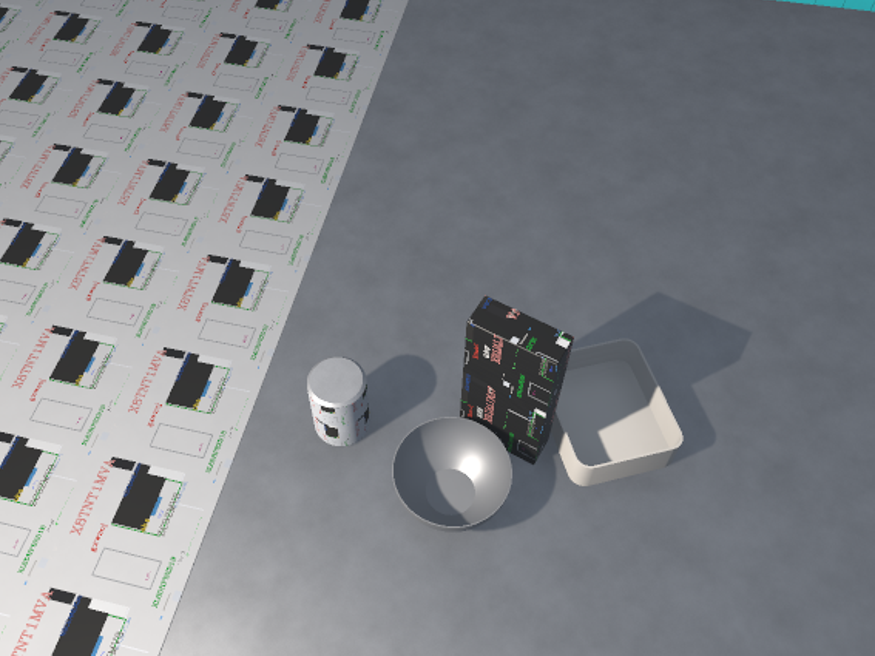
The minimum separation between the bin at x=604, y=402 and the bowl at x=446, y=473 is 3.1in.
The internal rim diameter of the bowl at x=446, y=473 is 5.6in.
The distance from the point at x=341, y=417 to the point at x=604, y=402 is 14.1in.
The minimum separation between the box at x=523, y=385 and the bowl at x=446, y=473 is 0.6in.
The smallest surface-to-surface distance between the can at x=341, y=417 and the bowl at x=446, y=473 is 2.5in.
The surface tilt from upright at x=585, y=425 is 90 deg.
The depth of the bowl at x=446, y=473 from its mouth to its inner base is 2.4in.
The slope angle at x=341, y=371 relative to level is 0 deg.
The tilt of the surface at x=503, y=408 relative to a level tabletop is 90 deg.
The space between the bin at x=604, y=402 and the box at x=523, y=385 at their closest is 0.3in.
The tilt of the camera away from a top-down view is 34 deg.
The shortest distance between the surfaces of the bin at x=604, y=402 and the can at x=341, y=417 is 8.9in.
